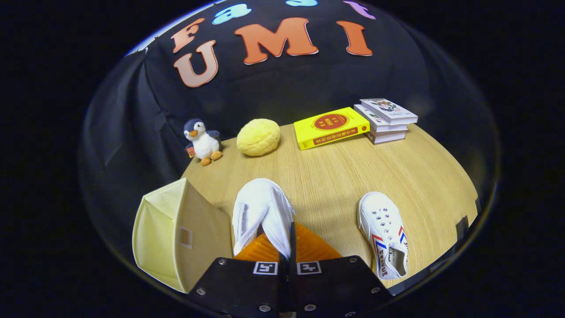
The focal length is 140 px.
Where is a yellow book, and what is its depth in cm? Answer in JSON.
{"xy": [331, 127], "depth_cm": 47.6}
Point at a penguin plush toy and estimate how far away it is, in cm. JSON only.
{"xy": [202, 141], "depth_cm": 53.6}
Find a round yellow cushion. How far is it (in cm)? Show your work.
Location: (258, 137)
Edges: (236, 137), (280, 137)
Apparent size = 280 - 236 = 44 px
True size: about 15.6 cm
Distance = focal length * true size / apparent size = 140 * 15.6 / 44 = 49.6 cm
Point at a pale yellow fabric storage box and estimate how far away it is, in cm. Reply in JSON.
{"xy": [176, 234], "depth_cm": 13.4}
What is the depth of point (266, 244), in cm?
10.1
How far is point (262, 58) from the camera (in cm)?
47.4
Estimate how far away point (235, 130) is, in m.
0.78
